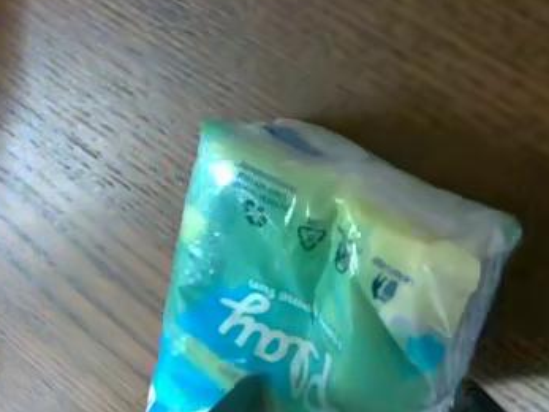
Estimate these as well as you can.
Please report the distance between the lens and point (204, 97). Answer: 11.8 cm.
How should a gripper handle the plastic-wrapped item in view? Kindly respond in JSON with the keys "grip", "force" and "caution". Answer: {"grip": "close the fingers around opposite sides of the item", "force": "gentle to moderate", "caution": "the thin, glossy wrapping may slip, crinkle or tear"}
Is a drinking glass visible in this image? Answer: No, there is no drinking glass visible in this image.
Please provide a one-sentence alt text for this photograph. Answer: A crinkled plastic packet in green and blue lies on a brown wood-grain surface.
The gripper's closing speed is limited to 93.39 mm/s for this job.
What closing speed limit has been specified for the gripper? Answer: 93.39 mm/s
Can you estimate how far point (159, 144) is from the teal packet located at (328, 297)? Answer: 6.6 cm.
